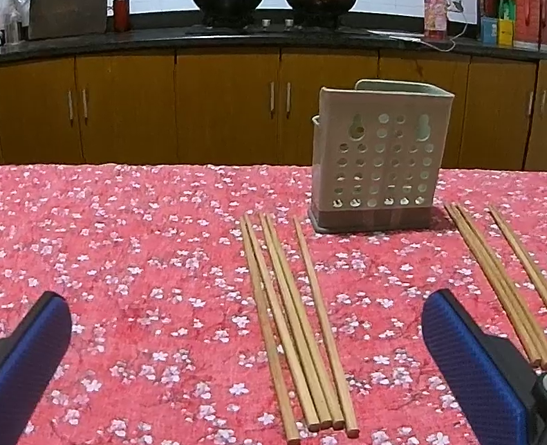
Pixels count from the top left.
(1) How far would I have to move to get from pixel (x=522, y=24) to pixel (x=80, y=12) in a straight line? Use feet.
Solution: 7.1 feet.
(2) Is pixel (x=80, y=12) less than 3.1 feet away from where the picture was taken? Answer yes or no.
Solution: No.
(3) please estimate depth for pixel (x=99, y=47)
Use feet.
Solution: 4.4 feet.
